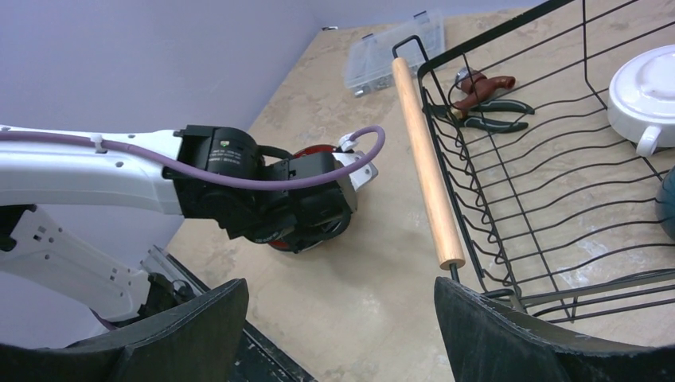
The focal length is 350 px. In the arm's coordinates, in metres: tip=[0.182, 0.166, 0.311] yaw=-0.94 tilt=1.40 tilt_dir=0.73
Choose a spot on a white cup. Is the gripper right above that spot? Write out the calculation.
White cup: pixel (641, 105)
Going straight down, the gripper lands at: (487, 379)
Offset right in the picture ≈ 0.224 m
Offset up in the picture ≈ 0.222 m
Picture right, in the arm's axes = (cos(yaw), sin(yaw)) = (cos(-0.94), sin(-0.94)) = (0.590, -0.808)
Picture up, in the arm's axes = (-sin(yaw), cos(yaw)) = (0.808, 0.590)
Move = offset right * picture right + offset up * picture up = 0.224 * (0.590, -0.808) + 0.222 * (0.808, 0.590) = (0.312, -0.050) m
Goal = tip + move = (0.182, 0.166) + (0.312, -0.050) = (0.494, 0.116) m
Distance to move = sqrt(0.312^2 + (-0.050)^2) = 0.316 m
Lined up (within 0.02 m)? 0.316 >= 0.02, so no
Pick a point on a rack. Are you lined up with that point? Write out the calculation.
Rack: pixel (552, 185)
Going straight down, the gripper lands at: (487, 379)
Offset right in the picture ≈ 0.129 m
Offset up in the picture ≈ 0.204 m
Picture right, in the arm's axes = (cos(yaw), sin(yaw)) = (cos(-0.94), sin(-0.94)) = (0.590, -0.808)
Picture up, in the arm's axes = (-sin(yaw), cos(yaw)) = (0.808, 0.590)
Move = offset right * picture right + offset up * picture up = 0.129 * (0.590, -0.808) + 0.204 * (0.808, 0.590) = (0.241, 0.016) m
Goal = tip + move = (0.182, 0.166) + (0.241, 0.016) = (0.423, 0.182) m
Distance to move = sqrt(0.241^2 + 0.016^2) = 0.242 m
Lined up (within 0.02 m)? 0.242 >= 0.02, so no
